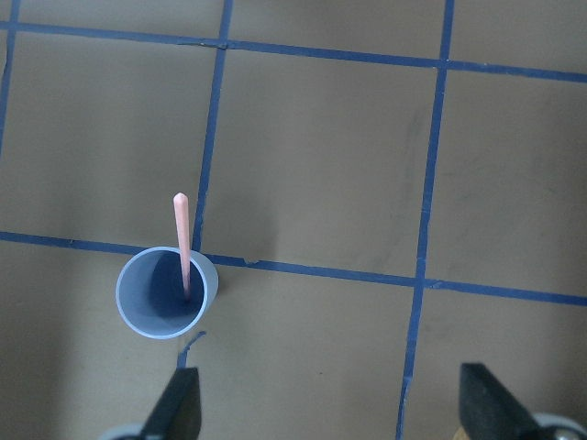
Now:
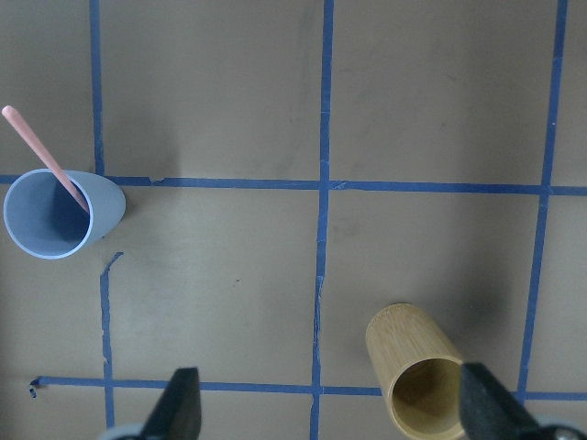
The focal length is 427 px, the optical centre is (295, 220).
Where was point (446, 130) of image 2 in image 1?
[544, 240]
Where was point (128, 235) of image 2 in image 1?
[214, 314]
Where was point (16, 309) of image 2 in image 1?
[83, 381]
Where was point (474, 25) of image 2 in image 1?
[574, 144]
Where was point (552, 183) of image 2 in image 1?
out of view
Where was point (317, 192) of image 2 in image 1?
[412, 289]
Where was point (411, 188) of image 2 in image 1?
[507, 294]
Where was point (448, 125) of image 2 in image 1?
[547, 235]
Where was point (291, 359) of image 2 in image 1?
out of view
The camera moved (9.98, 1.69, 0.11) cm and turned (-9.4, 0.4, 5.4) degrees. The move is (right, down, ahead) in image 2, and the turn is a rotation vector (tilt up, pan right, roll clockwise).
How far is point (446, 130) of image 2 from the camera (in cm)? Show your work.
Same point in image 1: (544, 240)
Lens distortion: small
Corrected for the turn = (544, 240) rotated by (9.4, -0.4, -5.4) degrees = (540, 146)
Shift in x = 540 − 446 = 94 px
Pixels from centre = 540 − 295 = 245 px
Depth = (focal length × move right − pixels from centre × move ahead) ÷ shift = (427 × 9.98 − 245 × 0.11) ÷ 94 = (4261.46 − 26.95) ÷ 94 = 4234.51 ÷ 94 = 45.0 cm
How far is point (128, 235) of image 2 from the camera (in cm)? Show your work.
Same point in image 1: (214, 314)
Lens distortion: small
Corrected for the turn = (214, 314) rotated by (9.4, -0.4, -5.4) degrees = (219, 250)
Shift in x = 219 − 128 = 91 px
Pixels from centre = 219 − 295 = -76 px
Depth = (focal length × move right − pixels from centre × move ahead) ÷ shift = (427 × 9.98 − (-76) × 0.11) ÷ 91 = (4261.46 − (-8.36)) ÷ 91 = 4269.82 ÷ 91 = 46.9 cm
